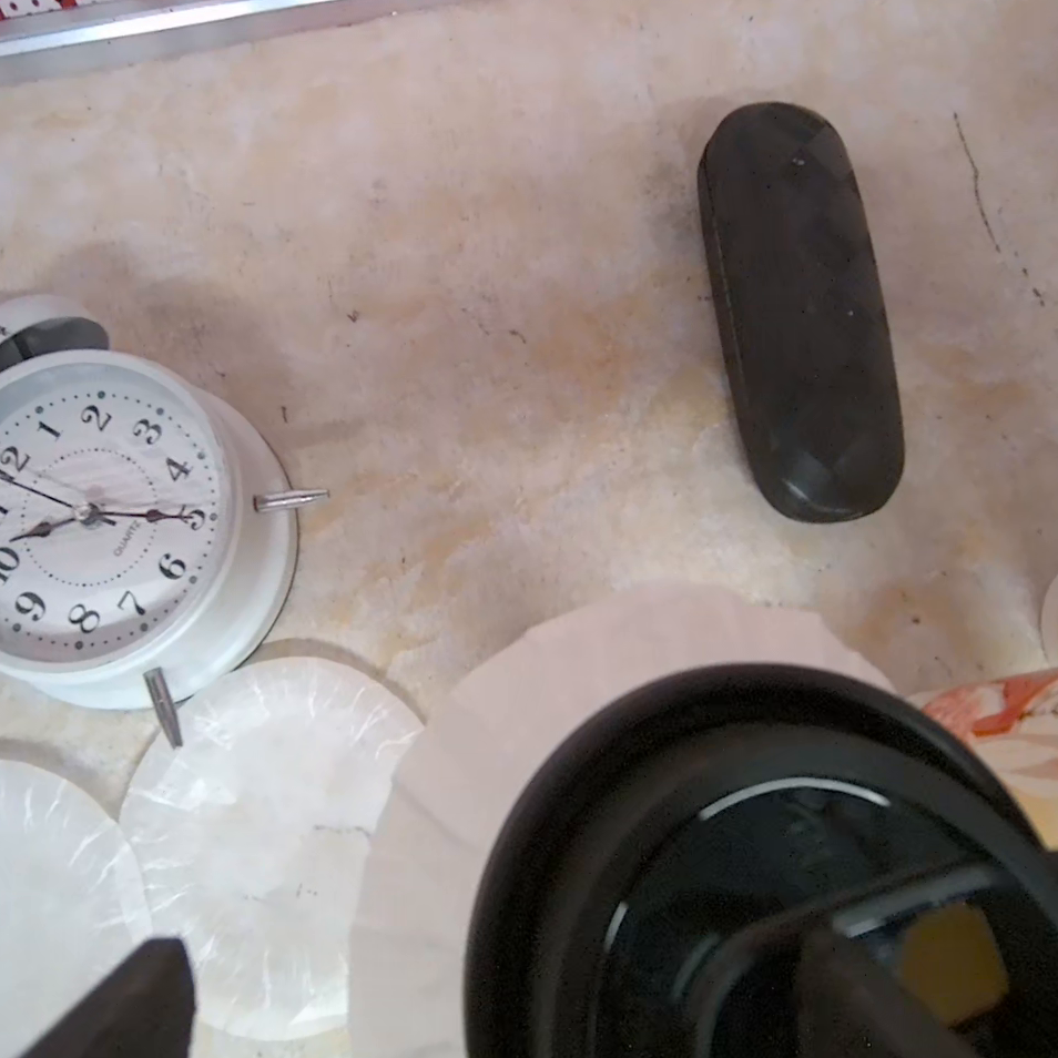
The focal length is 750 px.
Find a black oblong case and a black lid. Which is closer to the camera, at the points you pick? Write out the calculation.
Black oblong case: pixel (795, 311), depth ≈ 28.0 cm
Black lid: pixel (659, 807), depth ≈ 9.6 cm
Depths: 9.6 < 28.0
Closer to the camera: black lid
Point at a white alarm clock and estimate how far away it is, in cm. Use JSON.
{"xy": [93, 525], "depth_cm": 24.6}
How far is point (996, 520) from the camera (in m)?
0.304
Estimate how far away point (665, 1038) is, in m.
0.093
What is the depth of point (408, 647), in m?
0.285
